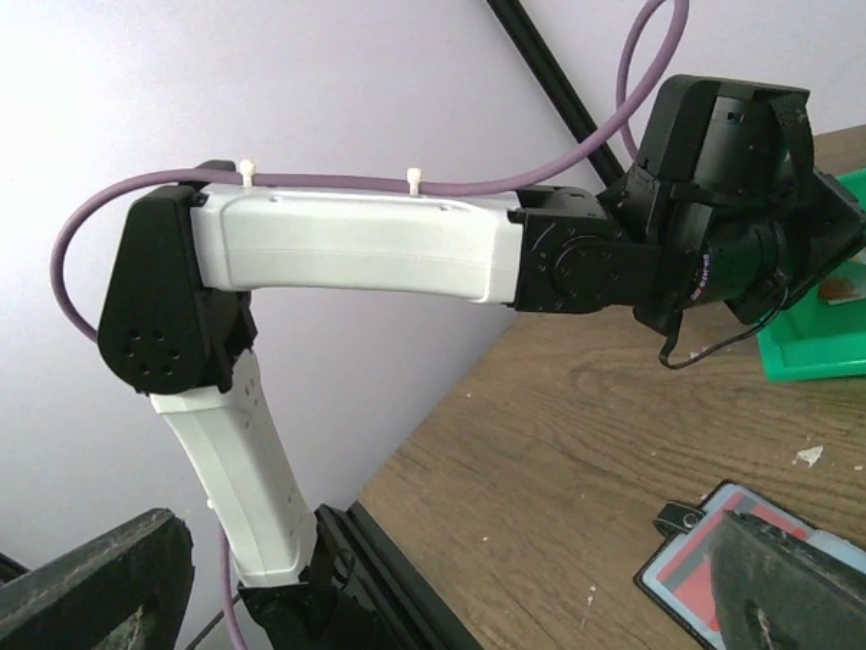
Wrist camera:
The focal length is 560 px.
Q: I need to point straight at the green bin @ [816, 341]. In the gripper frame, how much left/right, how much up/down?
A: 26.7 cm right and 9.7 cm down
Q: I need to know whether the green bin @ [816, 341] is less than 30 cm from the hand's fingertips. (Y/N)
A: N
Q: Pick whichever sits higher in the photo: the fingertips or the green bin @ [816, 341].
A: the green bin @ [816, 341]
